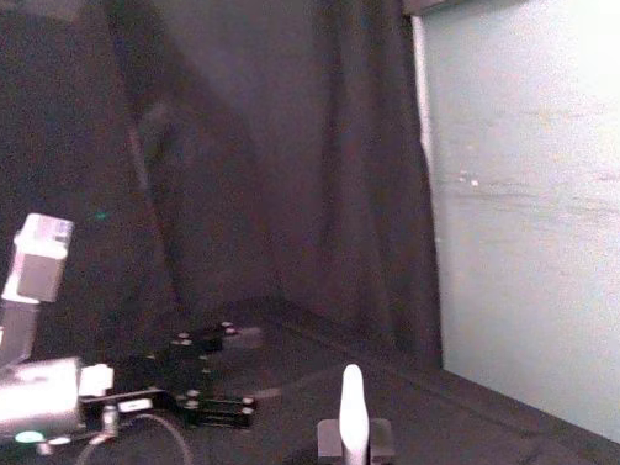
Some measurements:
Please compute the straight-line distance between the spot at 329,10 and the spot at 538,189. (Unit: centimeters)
It comes to 46.1 cm.

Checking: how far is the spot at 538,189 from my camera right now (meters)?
0.754 m, roughly.

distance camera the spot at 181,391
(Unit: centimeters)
I'd say 38.1 cm.

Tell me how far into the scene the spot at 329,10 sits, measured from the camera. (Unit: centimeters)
I'd estimate 85.0 cm.

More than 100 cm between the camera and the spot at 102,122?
No.

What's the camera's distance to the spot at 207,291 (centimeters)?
Close to 89.1 cm.

